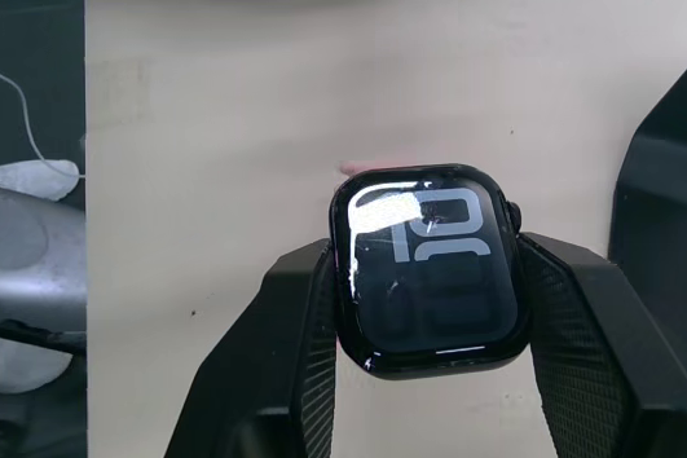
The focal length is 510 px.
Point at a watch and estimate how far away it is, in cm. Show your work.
Position in the image: (431, 299)
Opposite edges: (420, 168), (437, 373)
Size in pixels = √((437 - 420)² + (373 - 168)²) = 206 px
Actual size ≈ 3.7 cm
Depth = focal length × actual size / size in pixels = 510 × 3.7 / 206 = 9.2 cm
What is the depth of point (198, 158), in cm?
22.6
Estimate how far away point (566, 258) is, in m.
0.082
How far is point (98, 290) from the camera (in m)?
0.189
